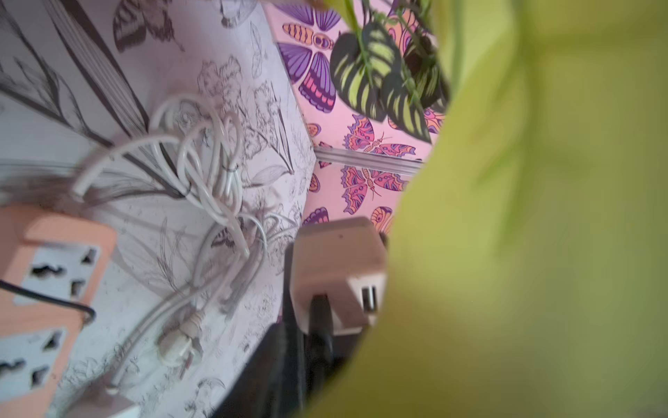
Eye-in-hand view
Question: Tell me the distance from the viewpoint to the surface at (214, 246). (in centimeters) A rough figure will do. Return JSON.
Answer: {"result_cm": 33}

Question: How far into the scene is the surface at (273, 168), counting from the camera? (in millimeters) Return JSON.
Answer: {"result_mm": 473}

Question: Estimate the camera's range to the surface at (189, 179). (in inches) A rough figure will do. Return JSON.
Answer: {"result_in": 10}

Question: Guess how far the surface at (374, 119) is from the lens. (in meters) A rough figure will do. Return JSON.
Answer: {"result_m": 0.17}

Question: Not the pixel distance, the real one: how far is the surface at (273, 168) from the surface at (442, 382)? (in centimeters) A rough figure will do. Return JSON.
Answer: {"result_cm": 44}

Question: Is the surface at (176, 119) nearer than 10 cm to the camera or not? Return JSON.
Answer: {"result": false}

